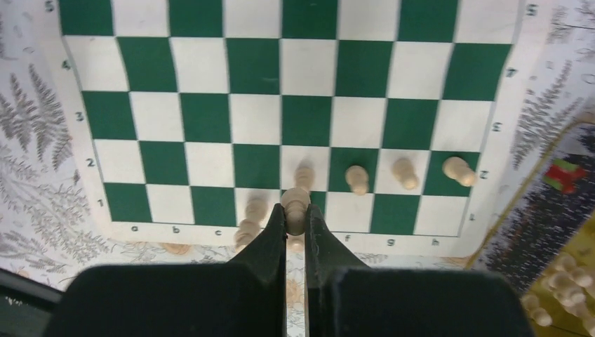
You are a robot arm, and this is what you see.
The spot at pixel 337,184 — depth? About 0.24m
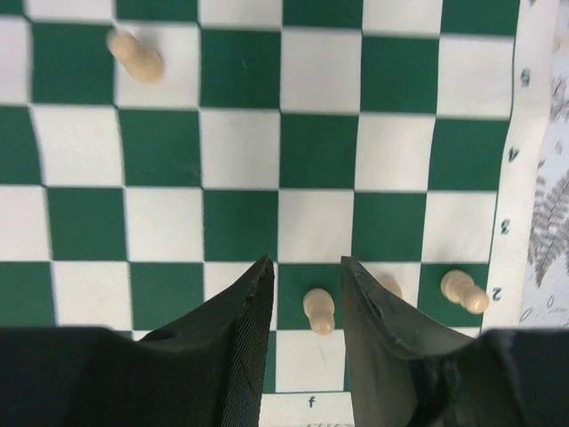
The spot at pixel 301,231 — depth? About 0.19m
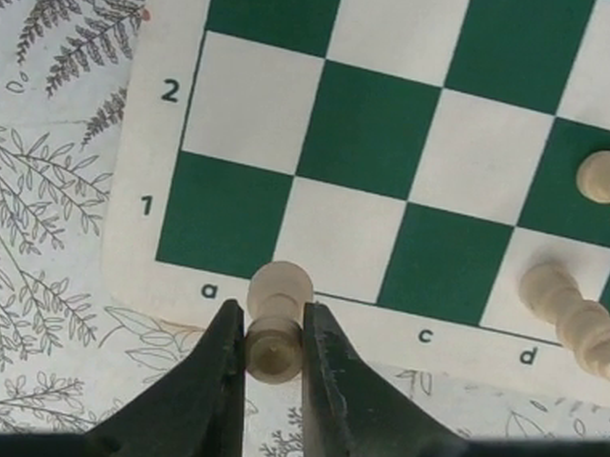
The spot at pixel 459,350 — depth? About 0.24m
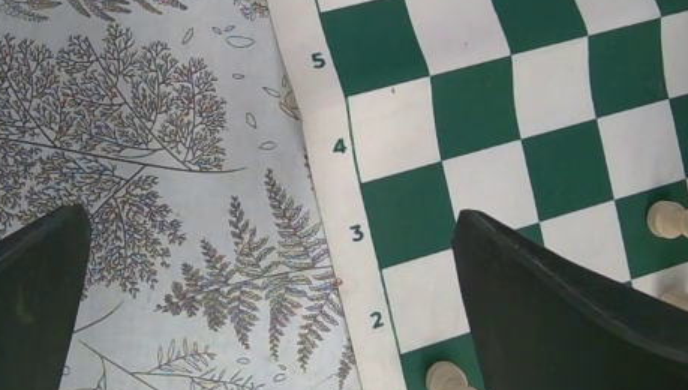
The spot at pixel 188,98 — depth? About 0.25m
